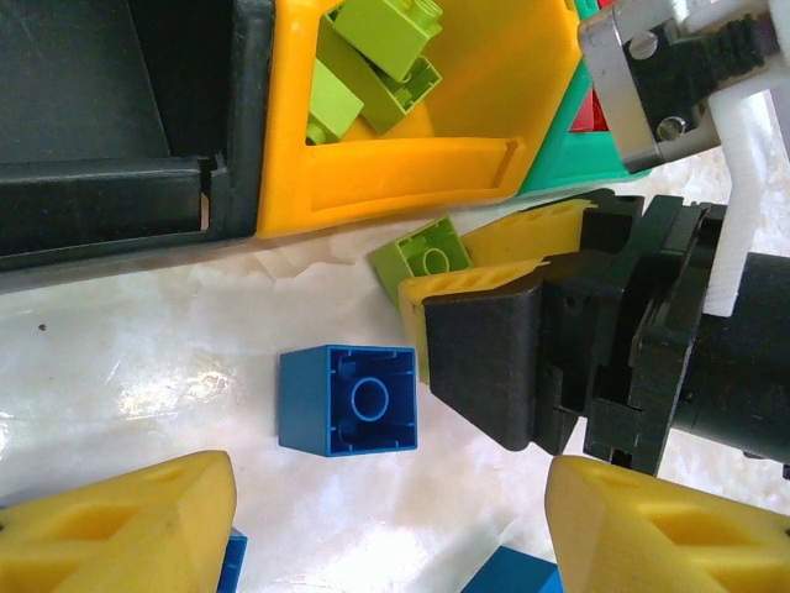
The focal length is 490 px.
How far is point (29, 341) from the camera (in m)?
0.137
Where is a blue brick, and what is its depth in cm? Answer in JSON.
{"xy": [240, 544], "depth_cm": 13.6}
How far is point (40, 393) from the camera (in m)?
0.136
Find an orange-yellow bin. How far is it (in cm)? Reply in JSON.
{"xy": [506, 56], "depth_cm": 19.2}
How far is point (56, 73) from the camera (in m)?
0.149
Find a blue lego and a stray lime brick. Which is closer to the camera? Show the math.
Blue lego: at (347, 395), depth: about 14.7 cm
Stray lime brick: at (435, 250), depth: about 19.6 cm
Compare the depths: 14.7 < 19.6
Closer: blue lego
